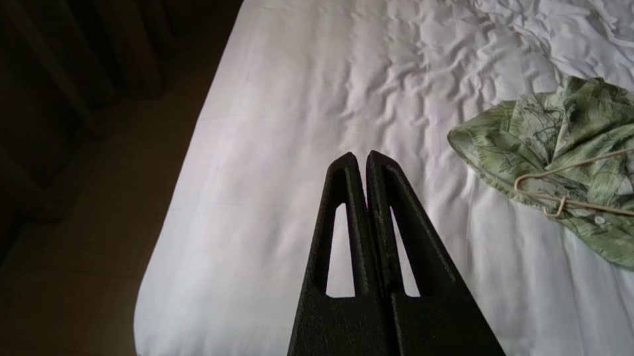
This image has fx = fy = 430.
**Question:** Given the shirt at pixel (590, 141) and the surface at (126, 199), return the one closer to the camera.
**Answer:** shirt at pixel (590, 141)

**Question:** How much distance separates the camera from the surface at (95, 38) (centimeters)? Roughly is fine. Just the number.
**Answer:** 126

**Question:** Tell me which of the surface at (579, 57) and the surface at (468, 190) sits nearer to the lens.
**Answer:** surface at (468, 190)

**Question:** Estimate how far from the lens the surface at (387, 28) is. Report lengths in centimeters. Roughly is fine. Just the number.
**Answer:** 81

